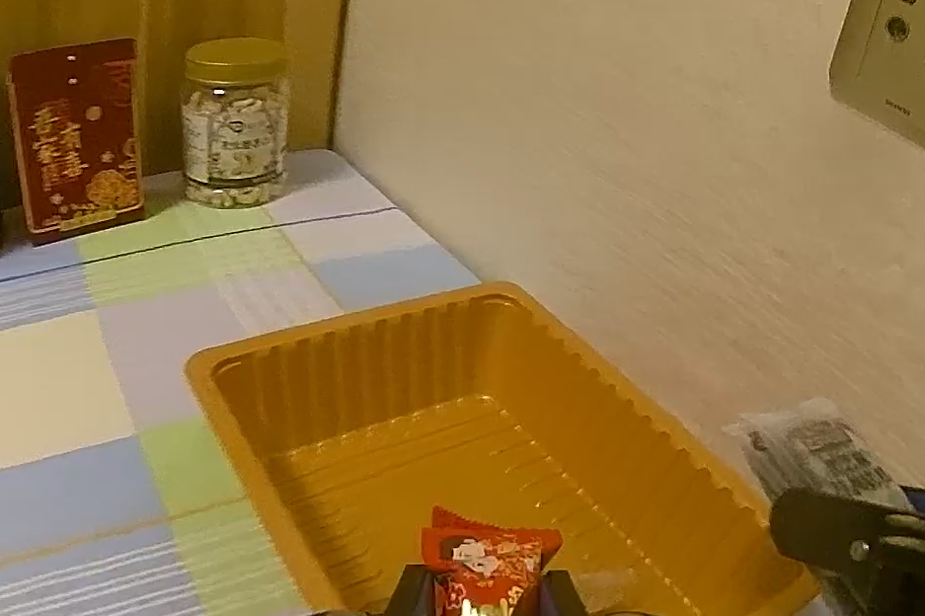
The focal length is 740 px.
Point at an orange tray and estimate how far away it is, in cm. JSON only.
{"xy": [352, 364], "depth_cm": 41.0}
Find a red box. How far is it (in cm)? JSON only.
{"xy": [76, 142], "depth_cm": 50.0}
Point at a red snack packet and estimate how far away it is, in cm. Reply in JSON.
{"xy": [486, 611], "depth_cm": 14.3}
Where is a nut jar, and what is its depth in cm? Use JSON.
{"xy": [236, 122], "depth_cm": 56.8}
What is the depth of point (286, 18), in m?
0.629
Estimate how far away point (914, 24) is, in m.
0.253
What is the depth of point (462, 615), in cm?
14.2
